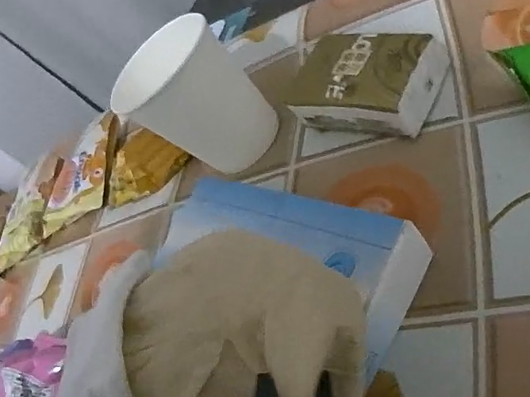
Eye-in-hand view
The white paper cup measures 5.6 cm across.
